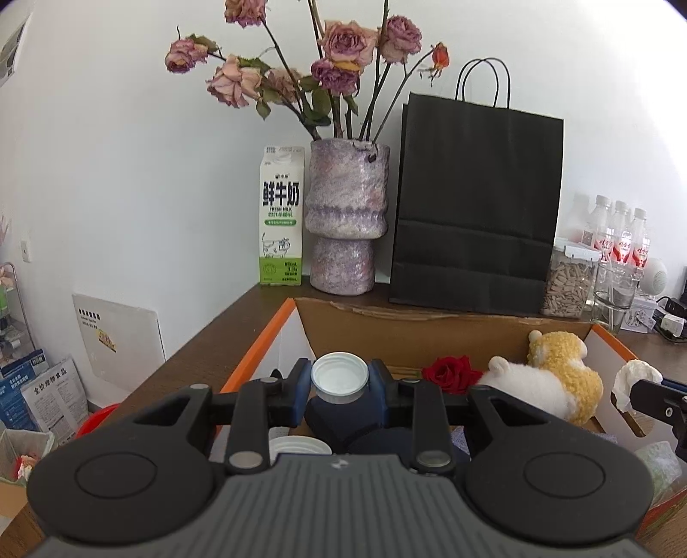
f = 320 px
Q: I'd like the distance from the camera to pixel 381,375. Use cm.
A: Somewhere near 12.0cm.
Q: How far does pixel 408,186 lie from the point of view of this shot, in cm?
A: 45.3cm or so.
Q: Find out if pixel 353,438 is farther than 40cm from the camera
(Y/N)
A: N.
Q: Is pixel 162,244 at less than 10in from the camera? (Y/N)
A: N.
